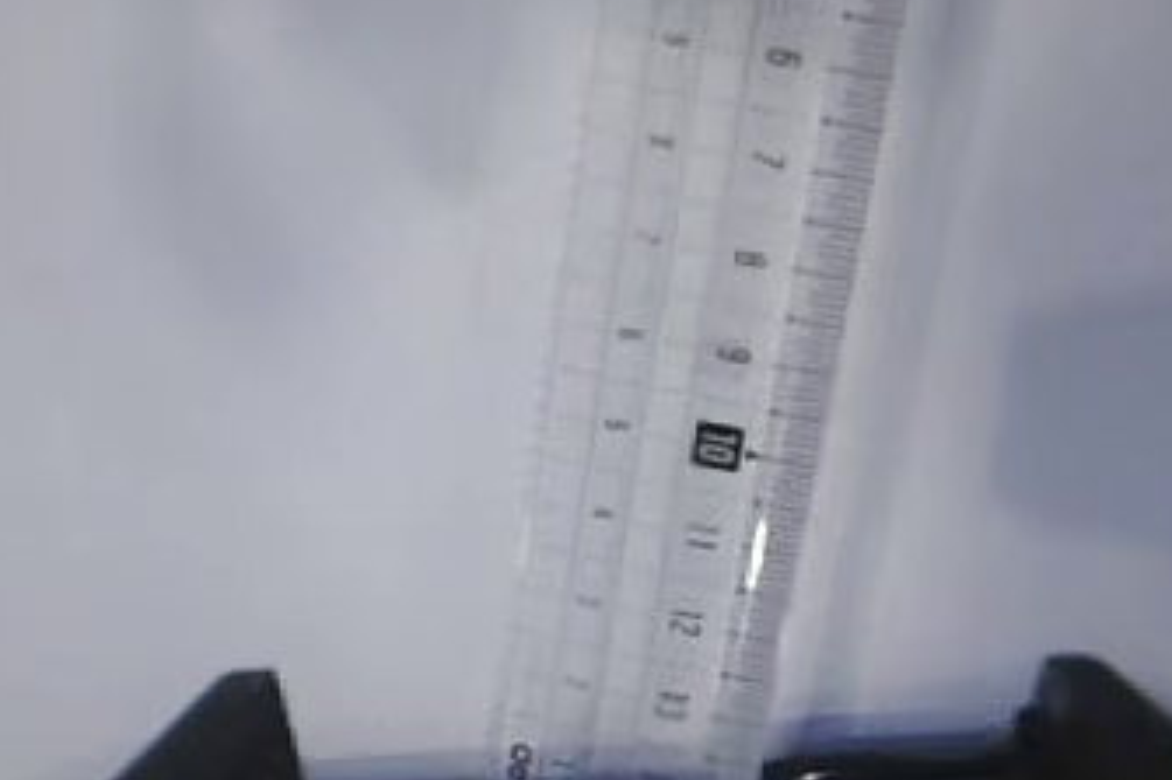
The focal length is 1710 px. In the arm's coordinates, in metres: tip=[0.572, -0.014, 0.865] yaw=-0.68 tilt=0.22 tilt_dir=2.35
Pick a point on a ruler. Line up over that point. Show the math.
Ruler: at (729, 281)
Where the gripper would land: (761, 365)
Error right in the picture ~ -0.004 m
Error up in the picture ~ 0.008 m
Picture right, in the arm's axes = (cos(yaw), sin(yaw)) = (cos(-0.68), sin(-0.68)) = (0.778, -0.629)
Picture up, in the arm's axes = (-sin(yaw), cos(yaw)) = (0.629, 0.778)
Move = error right * picture right + error up * picture up = -0.004 * (0.778, -0.629) + 0.008 * (0.629, 0.778) = (0.002, 0.009) m
Target = tip + move = (0.572, -0.014) + (0.002, 0.009) = (0.574, -0.005) m
Distance to move = sqrt(0.002**2 + 0.009**2) = 0.009 m
Already lined up (within 0.02 m)? 0.009 < 0.02, so yes
